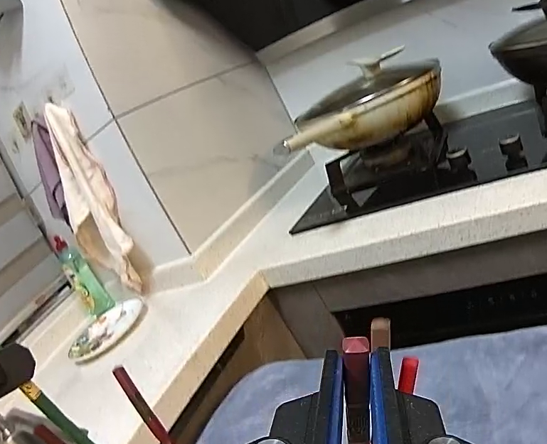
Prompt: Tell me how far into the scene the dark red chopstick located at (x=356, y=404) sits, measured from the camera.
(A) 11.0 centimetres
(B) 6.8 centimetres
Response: A

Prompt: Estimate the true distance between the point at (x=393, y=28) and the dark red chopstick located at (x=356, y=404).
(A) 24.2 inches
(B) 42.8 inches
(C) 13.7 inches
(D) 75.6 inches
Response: B

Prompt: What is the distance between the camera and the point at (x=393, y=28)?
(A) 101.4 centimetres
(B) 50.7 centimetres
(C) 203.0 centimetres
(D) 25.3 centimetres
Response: A

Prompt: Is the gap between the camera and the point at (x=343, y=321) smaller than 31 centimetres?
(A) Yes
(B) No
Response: B

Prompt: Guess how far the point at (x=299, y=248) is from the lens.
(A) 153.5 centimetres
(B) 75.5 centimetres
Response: B

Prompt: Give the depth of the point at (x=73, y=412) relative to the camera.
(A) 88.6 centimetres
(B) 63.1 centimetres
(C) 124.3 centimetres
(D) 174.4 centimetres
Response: B

